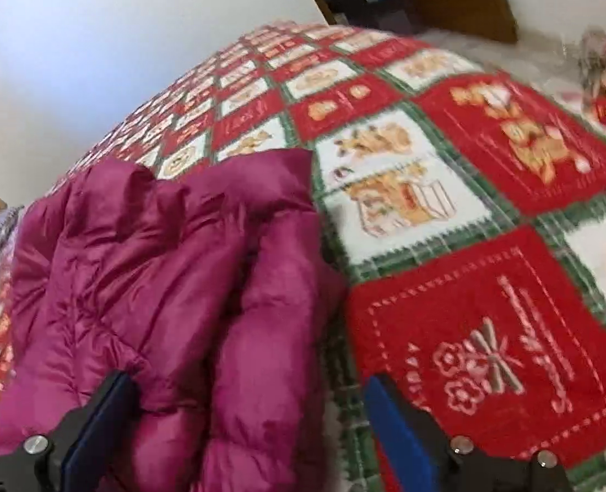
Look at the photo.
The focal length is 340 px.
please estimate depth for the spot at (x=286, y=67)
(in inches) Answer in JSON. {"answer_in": 17.0}
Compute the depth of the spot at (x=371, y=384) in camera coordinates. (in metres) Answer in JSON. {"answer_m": 0.101}
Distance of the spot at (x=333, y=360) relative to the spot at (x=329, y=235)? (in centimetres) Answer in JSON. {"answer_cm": 6.7}
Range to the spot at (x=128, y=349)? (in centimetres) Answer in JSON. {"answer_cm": 10.7}
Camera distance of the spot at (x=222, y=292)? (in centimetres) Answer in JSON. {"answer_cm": 11.9}
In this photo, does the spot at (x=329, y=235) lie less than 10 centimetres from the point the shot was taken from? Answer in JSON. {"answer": false}
